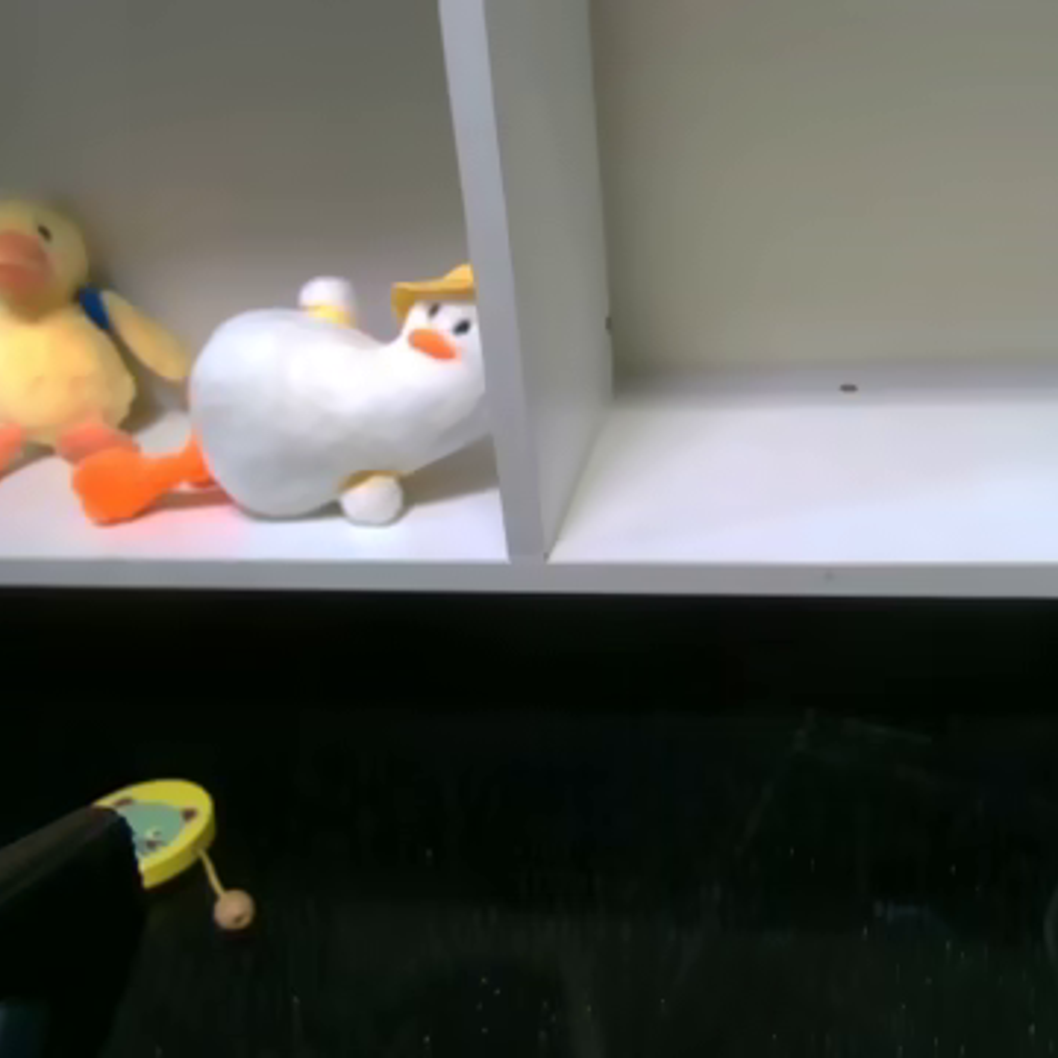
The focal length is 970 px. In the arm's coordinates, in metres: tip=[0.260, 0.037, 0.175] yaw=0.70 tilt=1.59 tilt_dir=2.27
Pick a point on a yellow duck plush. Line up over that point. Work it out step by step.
Yellow duck plush: pixel (33, 336)
Where the gripper would land: below the image
Error right in the image: about -0.254 m
Error up in the image: about 0.332 m
Image right, in the arm's axes = (cos(yaw), sin(yaw)) = (cos(0.70), sin(0.70)) = (0.765, 0.644)
Image up, in the arm's axes = (-sin(yaw), cos(yaw)) = (-0.644, 0.765)
Move = error right * image right + error up * image up = -0.254 * (0.765, 0.644) + 0.332 * (-0.644, 0.765) = (-0.408, 0.090) m
Goal = tip + move = (0.260, 0.037) + (-0.408, 0.090) = (-0.148, 0.127) m
Length of the move = sqrt((-0.408)^2 + 0.090^2) = 0.418 m
Already lined up (within 0.02 m)? 0.418 >= 0.02, so no
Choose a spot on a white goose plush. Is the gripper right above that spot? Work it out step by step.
White goose plush: pixel (339, 398)
Where the gripper would land: below the image
Error right in the image: about -0.096 m
Error up in the image: about 0.242 m
Image right, in the arm's axes = (cos(yaw), sin(yaw)) = (cos(0.70), sin(0.70)) = (0.765, 0.644)
Image up, in the arm's axes = (-sin(yaw), cos(yaw)) = (-0.644, 0.765)
Move = error right * image right + error up * image up = -0.096 * (0.765, 0.644) + 0.242 * (-0.644, 0.765) = (-0.229, 0.123) m
Goal = tip + move = (0.260, 0.037) + (-0.229, 0.123) = (0.031, 0.160) m
Length of the move = sqrt((-0.229)^2 + 0.123^2) = 0.260 m
Lined up (within 0.02 m)? 0.260 >= 0.02, so no
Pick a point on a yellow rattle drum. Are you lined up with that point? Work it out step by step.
Yellow rattle drum: pixel (166, 833)
Where the gripper would land: below the image
Error right in the image: about -0.166 m
Error up in the image: about 0.168 m
Image right, in the arm's axes = (cos(yaw), sin(yaw)) = (cos(0.70), sin(0.70)) = (0.765, 0.644)
Image up, in the arm's axes = (-sin(yaw), cos(yaw)) = (-0.644, 0.765)
Move = error right * image right + error up * image up = -0.166 * (0.765, 0.644) + 0.168 * (-0.644, 0.765) = (-0.235, 0.022) m
Goal = tip + move = (0.260, 0.037) + (-0.235, 0.022) = (0.025, 0.059) m
Length of the move = sqrt((-0.235)^2 + 0.022^2) = 0.236 m
Lined up (within 0.02 m)? 0.236 >= 0.02, so no
